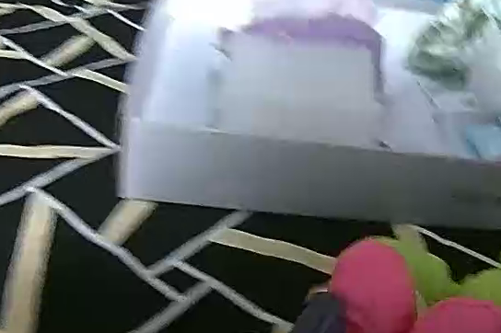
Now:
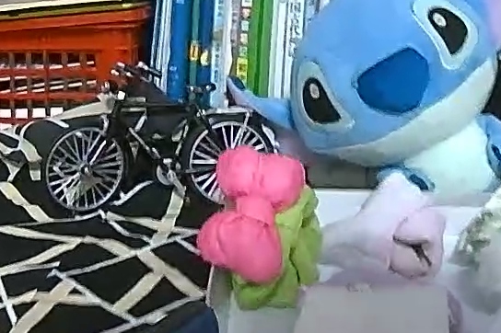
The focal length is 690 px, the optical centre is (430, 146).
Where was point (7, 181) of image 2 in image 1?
out of view
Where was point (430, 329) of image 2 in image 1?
[353, 83]
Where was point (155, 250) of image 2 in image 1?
[88, 19]
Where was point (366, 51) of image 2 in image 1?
out of view
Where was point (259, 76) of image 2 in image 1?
out of view
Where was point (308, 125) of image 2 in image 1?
out of view
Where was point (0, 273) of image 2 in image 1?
out of view
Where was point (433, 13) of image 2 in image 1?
out of view
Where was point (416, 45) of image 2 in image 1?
out of view
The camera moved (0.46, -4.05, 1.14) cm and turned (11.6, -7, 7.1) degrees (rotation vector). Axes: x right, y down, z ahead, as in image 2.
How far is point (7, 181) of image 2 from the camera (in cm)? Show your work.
In image 1: out of view, so can't triangulate
Depth ≈ 46.4 cm
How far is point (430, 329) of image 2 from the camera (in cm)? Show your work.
In image 1: (353, 83)
Lens distortion: too large to triangulate
Depth ≈ 27.3 cm
